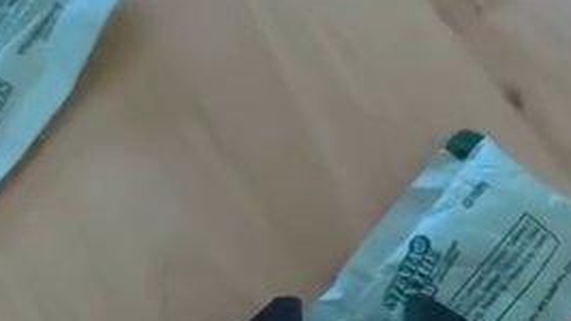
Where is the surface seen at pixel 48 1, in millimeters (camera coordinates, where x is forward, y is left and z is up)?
(117, 40, 27)

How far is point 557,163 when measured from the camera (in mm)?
119

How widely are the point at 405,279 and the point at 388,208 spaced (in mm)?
12

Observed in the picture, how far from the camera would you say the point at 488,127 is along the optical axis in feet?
0.391

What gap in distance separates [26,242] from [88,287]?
0.48 inches

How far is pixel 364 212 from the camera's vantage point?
113mm

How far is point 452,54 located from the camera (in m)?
0.122

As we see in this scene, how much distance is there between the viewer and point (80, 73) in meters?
0.114

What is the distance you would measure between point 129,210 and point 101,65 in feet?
0.083

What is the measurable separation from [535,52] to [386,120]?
1.19 inches

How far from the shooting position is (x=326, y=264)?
11.0 centimetres

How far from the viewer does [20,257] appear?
0.106 metres

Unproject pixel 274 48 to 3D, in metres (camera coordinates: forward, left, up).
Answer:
(0.119, 0.002, 0.019)

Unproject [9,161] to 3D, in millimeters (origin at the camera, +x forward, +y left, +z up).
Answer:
(109, 44, 0)

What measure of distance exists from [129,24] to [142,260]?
0.131 ft

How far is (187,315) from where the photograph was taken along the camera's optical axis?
0.106 m

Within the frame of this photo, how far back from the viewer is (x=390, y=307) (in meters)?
0.107
